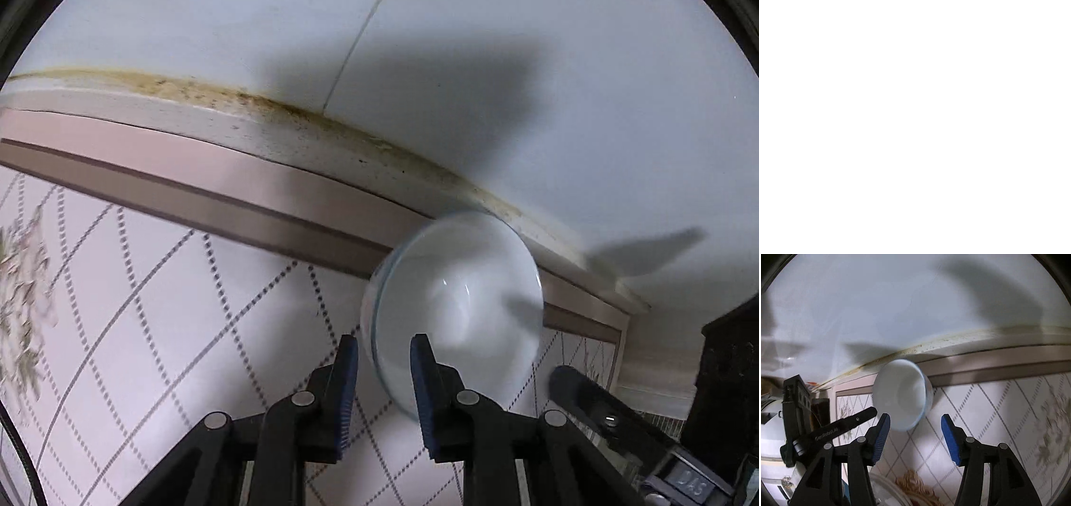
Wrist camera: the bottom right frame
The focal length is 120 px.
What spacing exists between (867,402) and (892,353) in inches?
7.13

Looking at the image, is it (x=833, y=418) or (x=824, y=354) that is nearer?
(x=824, y=354)

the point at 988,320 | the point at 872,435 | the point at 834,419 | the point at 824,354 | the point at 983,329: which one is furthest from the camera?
the point at 834,419

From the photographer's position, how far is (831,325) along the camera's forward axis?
0.107 metres

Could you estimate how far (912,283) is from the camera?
7.1cm

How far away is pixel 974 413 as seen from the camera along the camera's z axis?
0.179m

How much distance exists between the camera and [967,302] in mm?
90

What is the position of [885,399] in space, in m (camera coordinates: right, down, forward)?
(-0.062, 0.030, 0.237)

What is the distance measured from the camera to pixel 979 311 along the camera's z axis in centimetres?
10.1

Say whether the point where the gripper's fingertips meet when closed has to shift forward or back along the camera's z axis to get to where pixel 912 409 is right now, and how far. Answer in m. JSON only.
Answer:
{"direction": "forward", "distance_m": 0.114}

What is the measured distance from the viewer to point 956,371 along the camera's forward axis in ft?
0.665

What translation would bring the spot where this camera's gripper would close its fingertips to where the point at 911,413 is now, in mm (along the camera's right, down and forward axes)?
(-10, 22, 113)

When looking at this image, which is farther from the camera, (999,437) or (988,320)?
(999,437)

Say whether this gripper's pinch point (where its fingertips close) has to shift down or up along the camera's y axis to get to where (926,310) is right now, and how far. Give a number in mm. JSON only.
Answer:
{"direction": "up", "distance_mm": 115}

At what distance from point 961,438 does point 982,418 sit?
121mm

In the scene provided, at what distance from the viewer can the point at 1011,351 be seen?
0.486ft

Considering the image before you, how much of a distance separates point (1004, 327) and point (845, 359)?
305 millimetres

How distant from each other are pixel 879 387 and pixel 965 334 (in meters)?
0.181

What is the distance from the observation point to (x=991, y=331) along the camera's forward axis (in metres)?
0.134

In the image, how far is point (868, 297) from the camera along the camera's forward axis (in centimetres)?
8.2

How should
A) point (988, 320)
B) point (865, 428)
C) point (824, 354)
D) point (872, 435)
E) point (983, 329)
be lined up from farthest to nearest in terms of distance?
point (865, 428) > point (824, 354) > point (983, 329) > point (988, 320) > point (872, 435)

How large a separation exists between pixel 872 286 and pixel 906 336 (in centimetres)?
9.7

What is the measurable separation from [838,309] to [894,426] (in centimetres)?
19.0

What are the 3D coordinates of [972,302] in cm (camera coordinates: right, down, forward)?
(5.6, -8.3, 8.8)

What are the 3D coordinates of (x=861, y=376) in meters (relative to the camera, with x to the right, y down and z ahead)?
(-0.169, -0.026, 0.341)

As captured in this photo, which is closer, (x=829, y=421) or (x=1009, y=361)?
(x=1009, y=361)

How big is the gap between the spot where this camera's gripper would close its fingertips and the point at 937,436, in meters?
0.109
